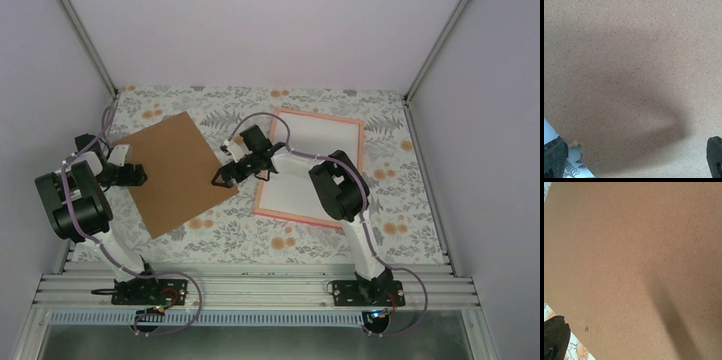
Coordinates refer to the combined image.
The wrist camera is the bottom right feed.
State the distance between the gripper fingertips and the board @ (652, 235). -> 3.0in.
